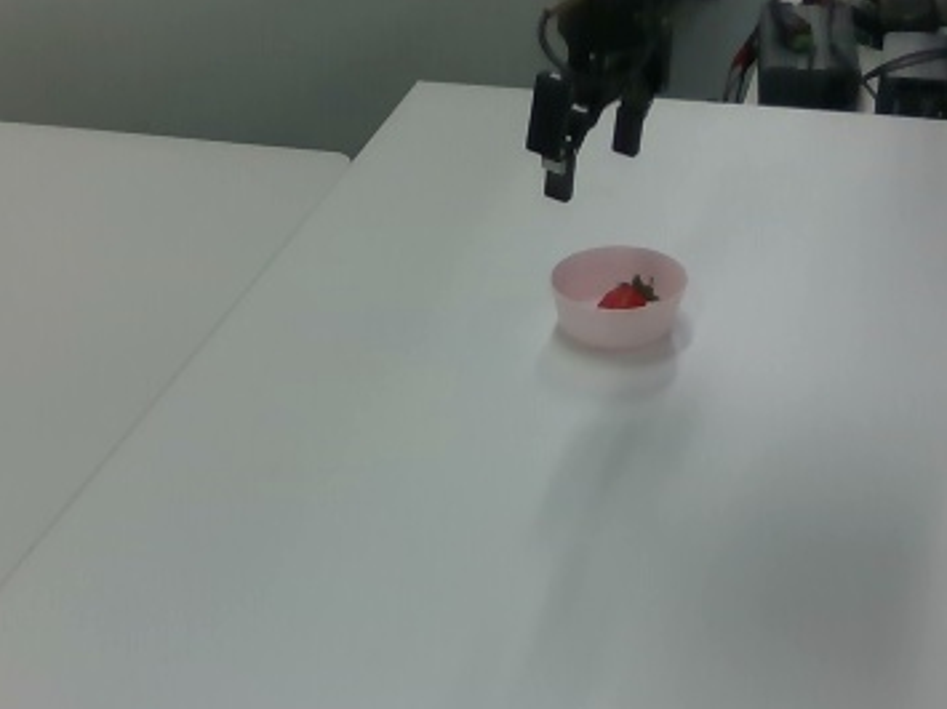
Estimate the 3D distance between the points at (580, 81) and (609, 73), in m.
0.027
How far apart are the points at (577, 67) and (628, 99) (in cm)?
9.8
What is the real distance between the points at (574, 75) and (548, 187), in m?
0.089
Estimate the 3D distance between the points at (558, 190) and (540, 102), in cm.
7.4
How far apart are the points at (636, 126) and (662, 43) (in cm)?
6.6
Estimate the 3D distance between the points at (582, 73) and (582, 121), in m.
0.036
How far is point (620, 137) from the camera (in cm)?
127.6
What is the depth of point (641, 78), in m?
1.214
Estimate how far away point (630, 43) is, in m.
1.150
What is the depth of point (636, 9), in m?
1.133
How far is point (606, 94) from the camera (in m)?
1.183
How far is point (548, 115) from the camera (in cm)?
116.7
